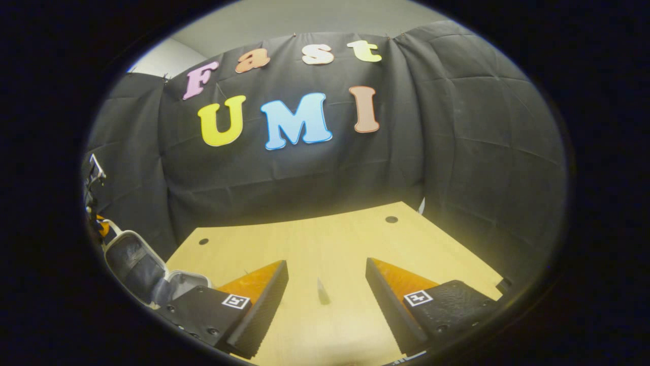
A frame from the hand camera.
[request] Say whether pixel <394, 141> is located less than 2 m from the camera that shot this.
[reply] yes
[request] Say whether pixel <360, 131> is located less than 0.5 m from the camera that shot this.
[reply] no
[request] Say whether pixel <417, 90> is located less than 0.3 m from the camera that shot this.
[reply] no
